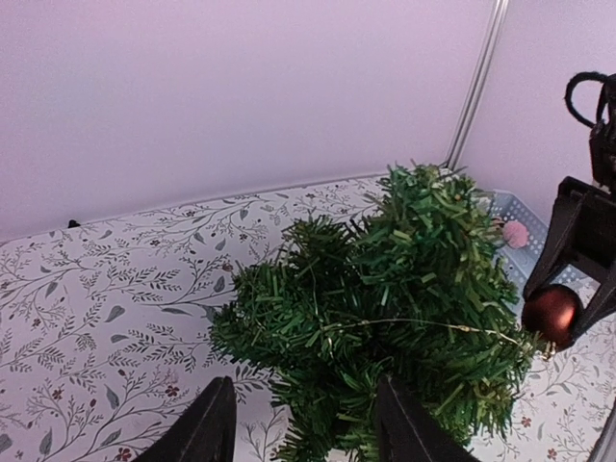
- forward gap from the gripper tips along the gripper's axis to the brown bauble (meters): 0.067
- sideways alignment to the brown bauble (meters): right 0.161
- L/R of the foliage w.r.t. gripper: right
